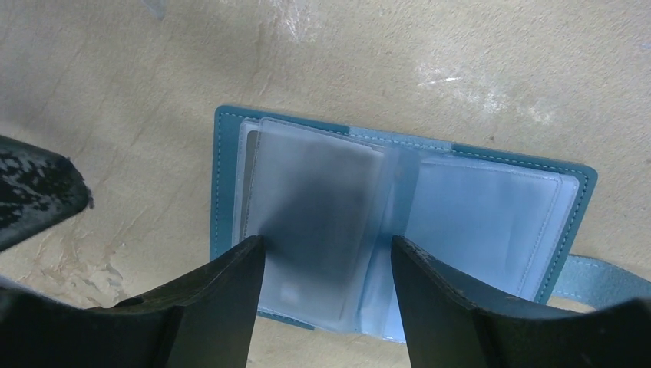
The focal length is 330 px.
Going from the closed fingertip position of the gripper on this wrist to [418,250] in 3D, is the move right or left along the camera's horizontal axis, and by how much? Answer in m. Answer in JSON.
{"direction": "right", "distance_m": 0.034}

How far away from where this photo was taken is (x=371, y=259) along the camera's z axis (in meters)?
0.15

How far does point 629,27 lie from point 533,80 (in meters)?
0.03

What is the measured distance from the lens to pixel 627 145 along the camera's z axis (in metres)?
0.13

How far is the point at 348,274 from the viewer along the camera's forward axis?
0.508ft

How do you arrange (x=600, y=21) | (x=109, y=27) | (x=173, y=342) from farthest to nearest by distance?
1. (x=109, y=27)
2. (x=600, y=21)
3. (x=173, y=342)

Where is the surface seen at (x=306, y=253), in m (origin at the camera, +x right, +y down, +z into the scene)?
(-0.012, 0.030, 0.154)

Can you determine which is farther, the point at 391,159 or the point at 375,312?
the point at 375,312

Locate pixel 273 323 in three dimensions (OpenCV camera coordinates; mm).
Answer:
(-31, 73, 179)

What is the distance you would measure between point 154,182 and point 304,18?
0.10 meters

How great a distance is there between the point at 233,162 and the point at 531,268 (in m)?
0.14

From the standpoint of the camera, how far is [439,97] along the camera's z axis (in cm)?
13.2

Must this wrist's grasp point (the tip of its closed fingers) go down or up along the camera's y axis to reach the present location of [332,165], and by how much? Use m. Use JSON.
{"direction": "up", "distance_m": 0.036}

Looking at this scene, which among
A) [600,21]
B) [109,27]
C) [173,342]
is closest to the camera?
[173,342]

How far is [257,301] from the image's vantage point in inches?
5.00

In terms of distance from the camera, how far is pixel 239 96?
0.14m

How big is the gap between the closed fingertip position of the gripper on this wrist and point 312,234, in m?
0.009

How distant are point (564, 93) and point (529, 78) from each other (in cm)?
1.5

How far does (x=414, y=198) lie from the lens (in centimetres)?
14.1

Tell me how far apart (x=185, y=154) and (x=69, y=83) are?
6.0cm

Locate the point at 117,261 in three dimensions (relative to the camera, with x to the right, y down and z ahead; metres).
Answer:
(-0.115, 0.039, 0.178)

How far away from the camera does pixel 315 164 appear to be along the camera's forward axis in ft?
0.46

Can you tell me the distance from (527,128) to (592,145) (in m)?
0.03

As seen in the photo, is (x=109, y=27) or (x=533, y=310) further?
(x=109, y=27)

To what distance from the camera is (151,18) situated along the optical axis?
0.443 ft

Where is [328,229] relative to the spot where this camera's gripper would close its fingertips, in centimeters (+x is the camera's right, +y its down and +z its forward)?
(0.0, -0.8, 0.1)

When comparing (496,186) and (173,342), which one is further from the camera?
(496,186)
